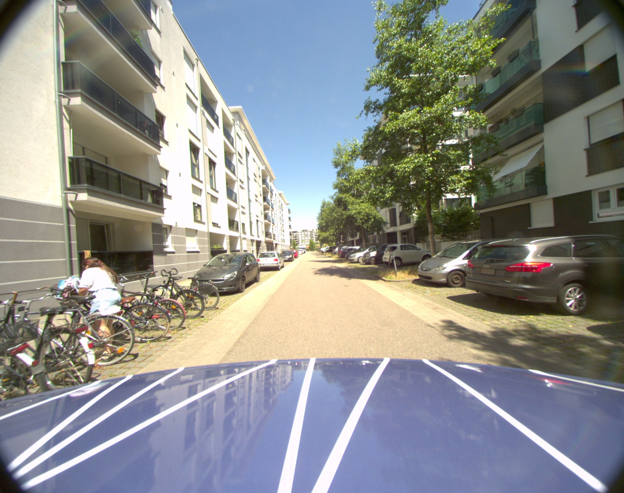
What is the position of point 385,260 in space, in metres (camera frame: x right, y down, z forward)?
(5.00, 0.78, 15.11)

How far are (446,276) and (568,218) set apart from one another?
7.15 metres

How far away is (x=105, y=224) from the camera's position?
9.20 meters

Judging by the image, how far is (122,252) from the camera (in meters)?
9.81

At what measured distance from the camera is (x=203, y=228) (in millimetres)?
14637

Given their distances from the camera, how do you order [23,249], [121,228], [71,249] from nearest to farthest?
[23,249]
[71,249]
[121,228]

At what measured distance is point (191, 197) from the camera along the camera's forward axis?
537 inches

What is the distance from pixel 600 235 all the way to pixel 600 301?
7.05 m

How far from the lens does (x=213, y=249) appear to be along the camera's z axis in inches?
633

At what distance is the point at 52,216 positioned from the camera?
613 centimetres

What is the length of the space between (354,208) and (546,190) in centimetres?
1250

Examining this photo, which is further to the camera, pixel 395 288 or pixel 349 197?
pixel 349 197

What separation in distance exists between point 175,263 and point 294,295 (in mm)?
7480

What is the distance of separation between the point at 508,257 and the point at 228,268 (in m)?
8.57

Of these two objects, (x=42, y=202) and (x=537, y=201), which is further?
(x=537, y=201)

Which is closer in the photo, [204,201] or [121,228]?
[121,228]

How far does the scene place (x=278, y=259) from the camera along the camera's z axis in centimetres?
1615

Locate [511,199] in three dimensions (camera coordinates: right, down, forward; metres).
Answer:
(10.15, -2.54, 11.22)

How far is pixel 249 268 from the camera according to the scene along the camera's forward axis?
8666mm

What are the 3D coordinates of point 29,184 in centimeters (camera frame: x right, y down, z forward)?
(-730, -165, 564)

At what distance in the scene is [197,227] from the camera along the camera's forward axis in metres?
13.8

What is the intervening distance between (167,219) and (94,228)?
9.10 feet

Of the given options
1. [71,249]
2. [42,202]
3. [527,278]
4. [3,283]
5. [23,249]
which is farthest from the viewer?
[71,249]
